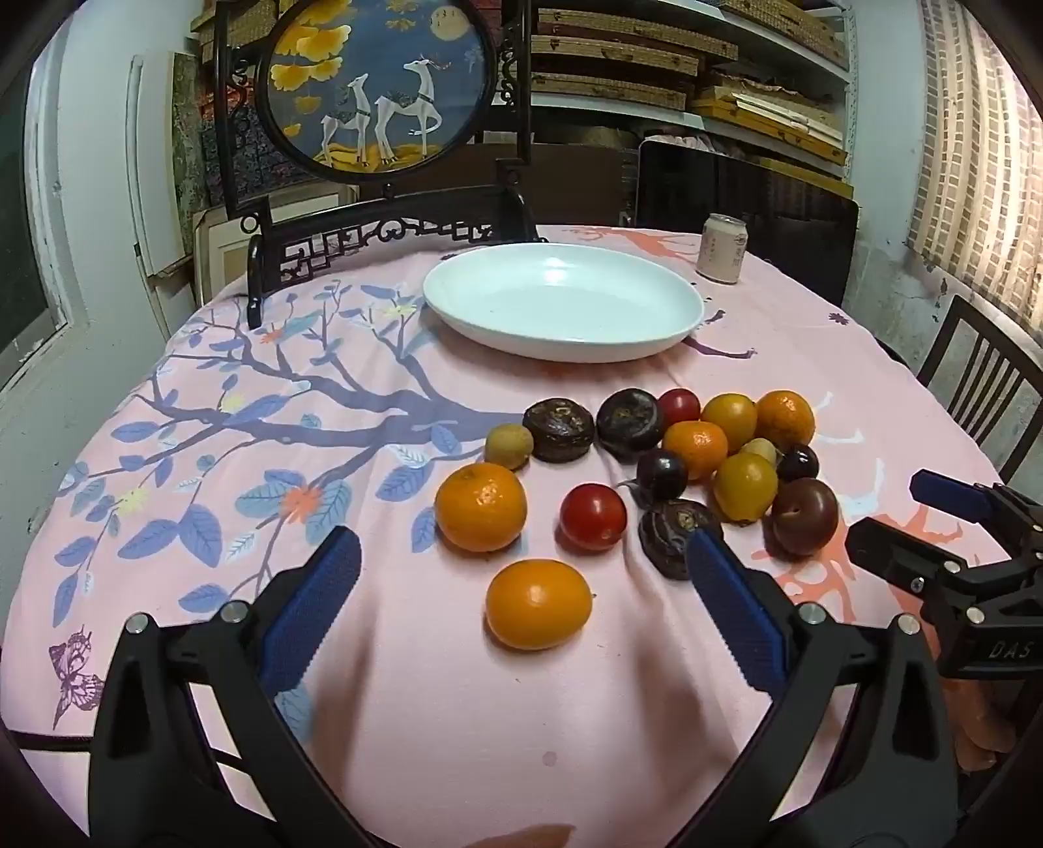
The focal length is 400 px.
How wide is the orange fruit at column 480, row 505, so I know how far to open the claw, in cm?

Best guess: 4.0 cm.

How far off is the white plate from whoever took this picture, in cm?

Around 37.9 cm.

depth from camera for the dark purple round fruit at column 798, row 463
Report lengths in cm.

Roughly 19.2 cm from the viewpoint.

